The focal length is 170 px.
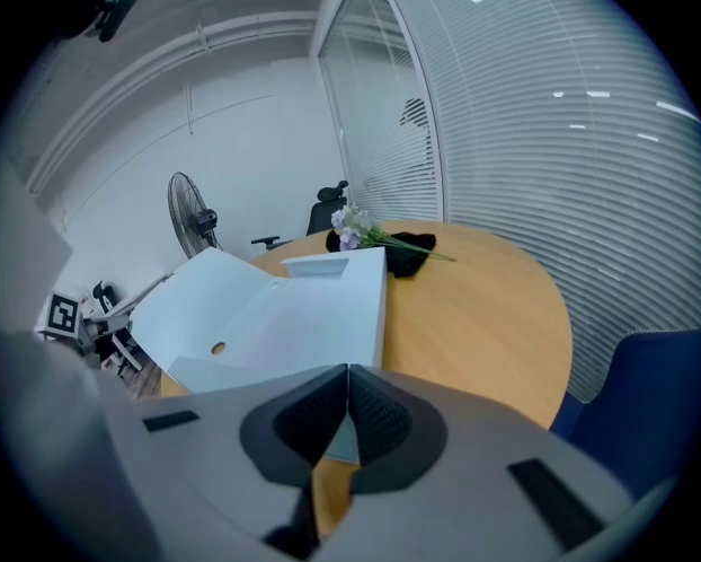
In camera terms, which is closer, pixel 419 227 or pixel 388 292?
pixel 388 292

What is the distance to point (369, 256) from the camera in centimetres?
29.4

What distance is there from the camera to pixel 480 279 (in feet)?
0.874

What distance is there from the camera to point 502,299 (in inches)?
8.27

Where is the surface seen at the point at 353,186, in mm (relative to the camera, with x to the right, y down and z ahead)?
(24, -859, 1425)

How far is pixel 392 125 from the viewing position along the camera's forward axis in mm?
690

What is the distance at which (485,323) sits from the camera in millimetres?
185

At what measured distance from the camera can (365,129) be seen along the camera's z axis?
0.910 metres

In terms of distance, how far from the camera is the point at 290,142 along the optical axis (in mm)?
1288

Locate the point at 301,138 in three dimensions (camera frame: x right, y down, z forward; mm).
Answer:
(-469, -1350, 1292)

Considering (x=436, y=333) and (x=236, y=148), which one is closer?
(x=436, y=333)

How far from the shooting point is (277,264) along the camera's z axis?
21.92 inches

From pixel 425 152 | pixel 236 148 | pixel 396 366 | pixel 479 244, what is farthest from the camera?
pixel 236 148

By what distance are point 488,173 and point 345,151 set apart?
129.8 centimetres

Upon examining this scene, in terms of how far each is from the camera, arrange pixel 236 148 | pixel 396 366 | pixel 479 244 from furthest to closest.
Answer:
pixel 236 148 → pixel 479 244 → pixel 396 366

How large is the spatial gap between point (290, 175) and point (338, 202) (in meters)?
0.673

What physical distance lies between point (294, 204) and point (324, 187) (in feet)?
1.168

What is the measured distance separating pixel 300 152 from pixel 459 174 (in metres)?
1.459

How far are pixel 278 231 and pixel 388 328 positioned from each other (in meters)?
1.690

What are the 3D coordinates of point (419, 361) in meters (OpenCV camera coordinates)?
(0.075, 0.088, 0.167)

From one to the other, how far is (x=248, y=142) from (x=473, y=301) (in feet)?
6.578

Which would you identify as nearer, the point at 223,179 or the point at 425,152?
the point at 425,152

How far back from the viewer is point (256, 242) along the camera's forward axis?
1284mm
